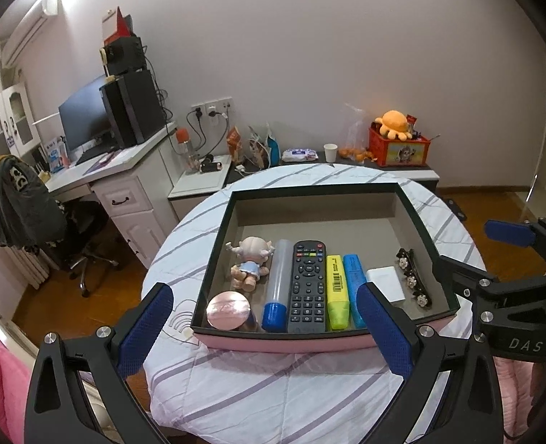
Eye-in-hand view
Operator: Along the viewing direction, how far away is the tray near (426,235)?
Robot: 24.4 centimeters
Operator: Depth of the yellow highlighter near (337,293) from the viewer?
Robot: 24.5 centimeters
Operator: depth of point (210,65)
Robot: 94.7 centimeters
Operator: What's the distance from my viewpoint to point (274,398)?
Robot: 17.3 centimeters
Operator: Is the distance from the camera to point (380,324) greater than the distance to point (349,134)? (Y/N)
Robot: N
